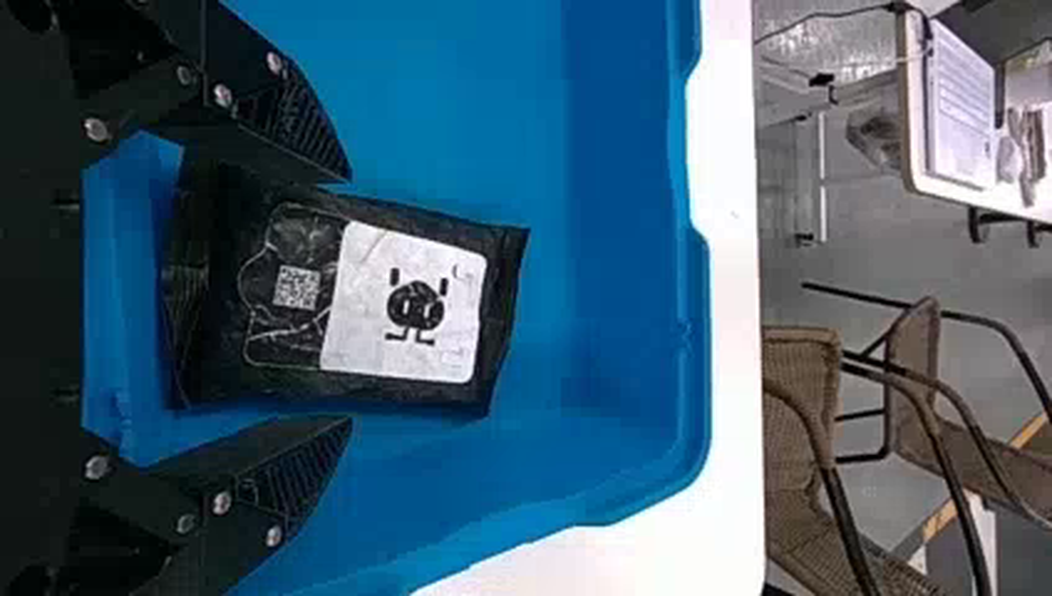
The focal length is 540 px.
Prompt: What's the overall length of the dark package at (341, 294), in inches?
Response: My estimate is 5 in.

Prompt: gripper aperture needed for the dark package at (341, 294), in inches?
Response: About 3 in.

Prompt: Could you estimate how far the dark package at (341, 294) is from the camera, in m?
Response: Roughly 0.20 m.

